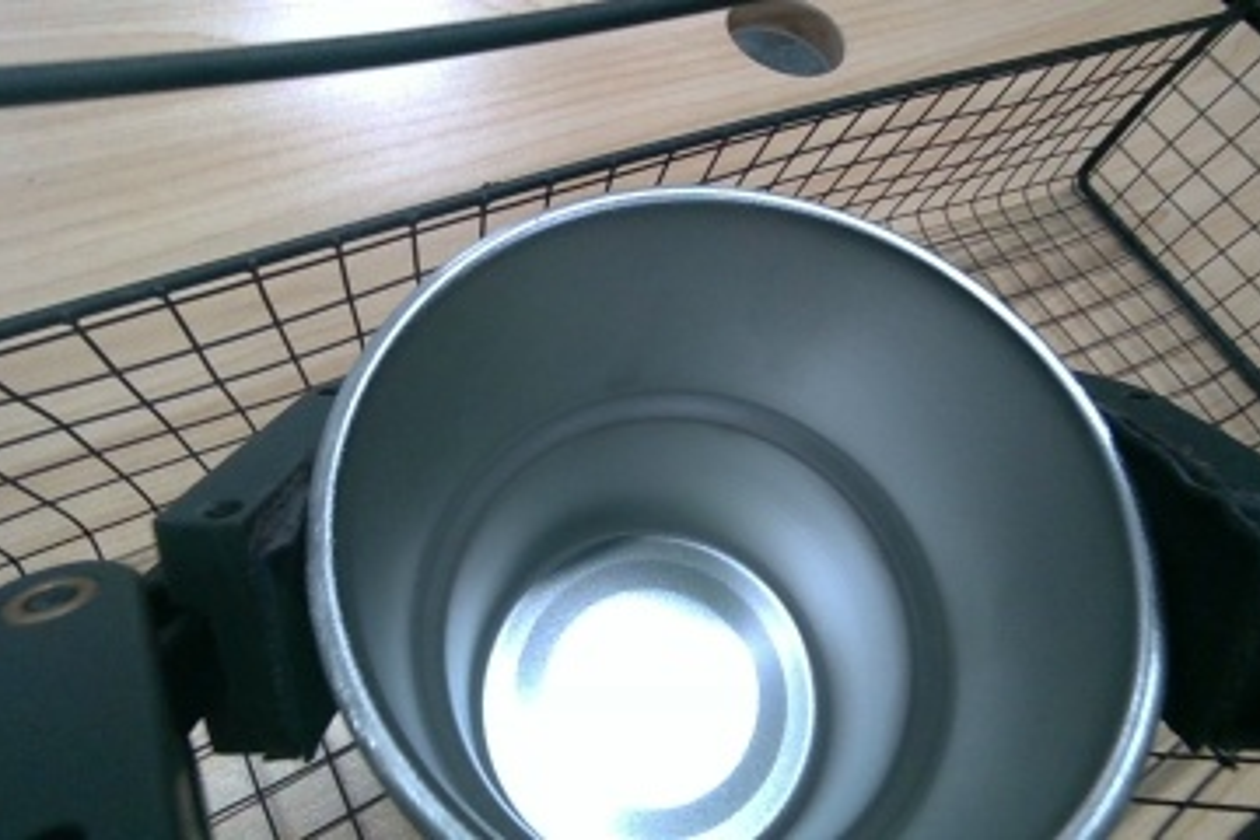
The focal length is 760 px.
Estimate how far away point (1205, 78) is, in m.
0.347
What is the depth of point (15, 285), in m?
0.191
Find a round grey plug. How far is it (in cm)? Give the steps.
Position in the image: (785, 36)
Edges: (729, 38), (841, 38)
Size in the image = 841 - 729 = 112 px
Physical size: about 4.7 cm
Distance from the camera = focal length * physical size / size in the image = 760 * 4.7 / 112 = 31.9 cm
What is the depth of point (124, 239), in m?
0.202
